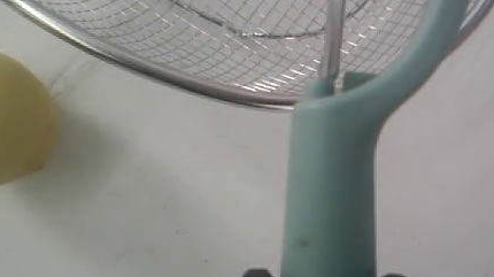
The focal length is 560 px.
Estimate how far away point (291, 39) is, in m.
0.278
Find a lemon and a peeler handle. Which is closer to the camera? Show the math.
Lemon: at (0, 116), depth ≈ 21.9 cm
Peeler handle: at (331, 260), depth ≈ 10.9 cm
Compare the depths: 10.9 < 21.9
Closer to the camera: peeler handle
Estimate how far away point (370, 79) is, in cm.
11.6
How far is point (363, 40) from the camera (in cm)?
27.9
